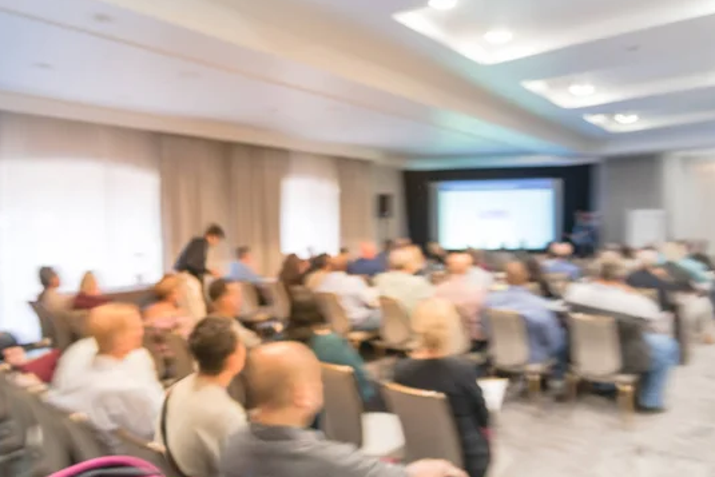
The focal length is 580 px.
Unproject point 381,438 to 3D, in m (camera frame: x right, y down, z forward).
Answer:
(0.13, 1.07, 3.09)

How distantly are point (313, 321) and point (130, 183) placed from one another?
624 cm

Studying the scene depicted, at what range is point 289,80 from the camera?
19.0 ft

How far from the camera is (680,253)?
9801 millimetres

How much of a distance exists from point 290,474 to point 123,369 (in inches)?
56.7

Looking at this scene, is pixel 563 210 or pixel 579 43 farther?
pixel 563 210

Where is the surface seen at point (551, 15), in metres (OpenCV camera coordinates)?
(1.72, -1.98, 5.18)

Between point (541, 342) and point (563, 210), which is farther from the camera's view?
point (563, 210)

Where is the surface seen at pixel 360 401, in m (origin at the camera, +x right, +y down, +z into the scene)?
(0.01, 0.83, 2.95)

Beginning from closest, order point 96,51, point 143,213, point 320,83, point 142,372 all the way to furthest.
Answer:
1. point 142,372
2. point 96,51
3. point 320,83
4. point 143,213

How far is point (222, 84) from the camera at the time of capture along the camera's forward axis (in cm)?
615

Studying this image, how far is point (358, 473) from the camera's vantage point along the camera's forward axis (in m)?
1.66

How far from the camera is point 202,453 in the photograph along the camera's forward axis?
7.07 feet

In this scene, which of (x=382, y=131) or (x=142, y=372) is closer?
(x=142, y=372)

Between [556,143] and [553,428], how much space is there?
7496 millimetres

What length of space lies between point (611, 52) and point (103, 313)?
5317 mm

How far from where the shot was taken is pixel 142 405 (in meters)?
2.64

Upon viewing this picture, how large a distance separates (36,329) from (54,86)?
10.3 ft

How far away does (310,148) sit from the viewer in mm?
11324

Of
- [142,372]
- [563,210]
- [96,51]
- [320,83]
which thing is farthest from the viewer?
[563,210]

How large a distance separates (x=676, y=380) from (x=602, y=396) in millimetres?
1091

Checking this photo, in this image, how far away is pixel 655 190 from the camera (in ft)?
41.8

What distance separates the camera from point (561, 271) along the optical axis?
8279 millimetres
